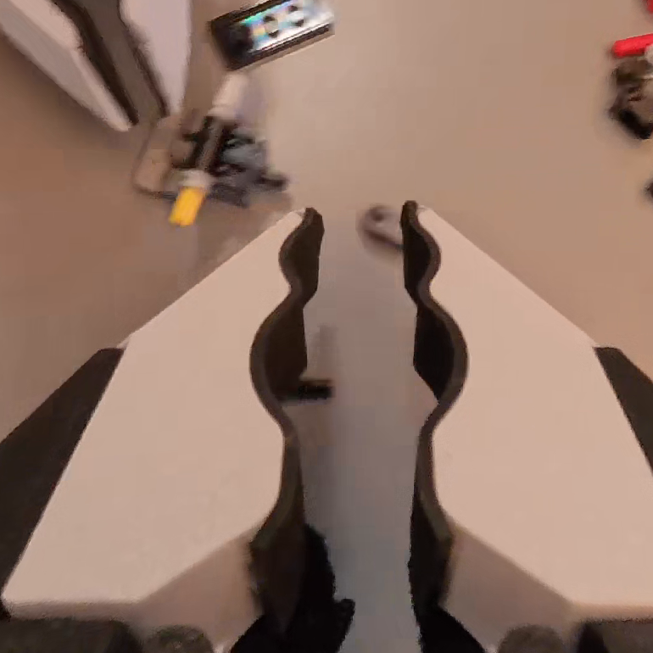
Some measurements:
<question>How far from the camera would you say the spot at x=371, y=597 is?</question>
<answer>17.0 centimetres</answer>
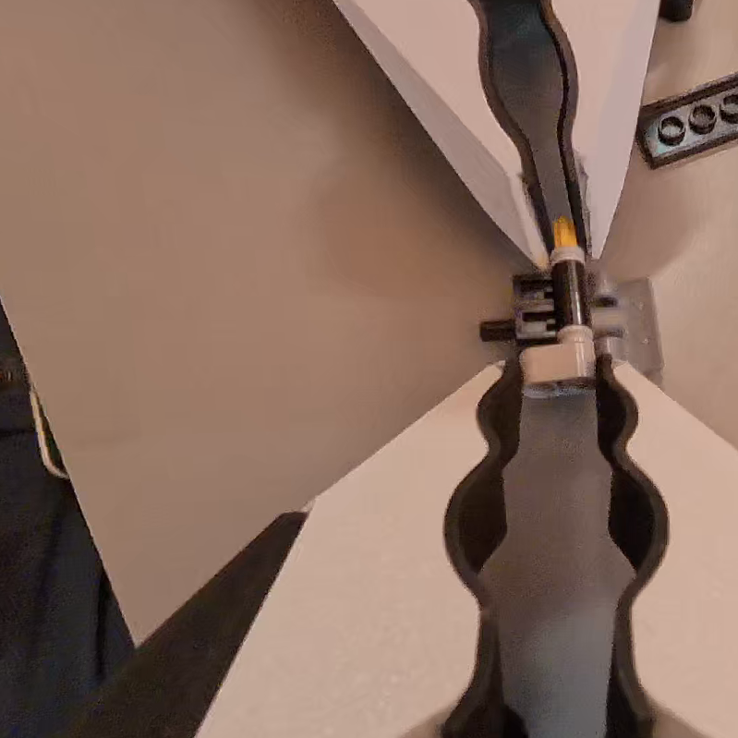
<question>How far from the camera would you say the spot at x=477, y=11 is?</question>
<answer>13.8 centimetres</answer>
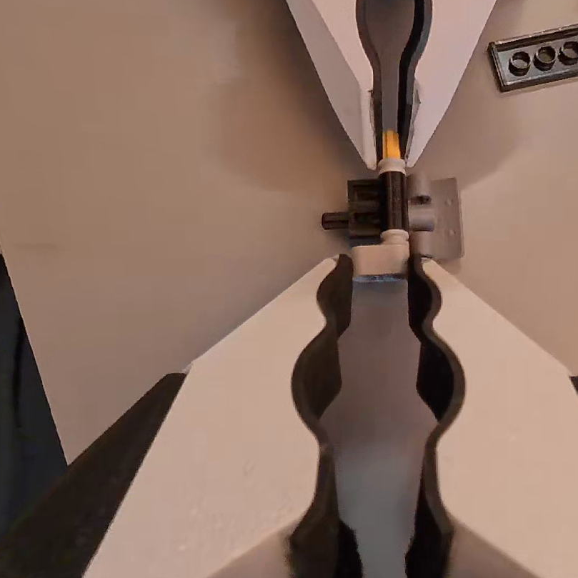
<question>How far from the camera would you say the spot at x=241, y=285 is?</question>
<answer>16.9 centimetres</answer>
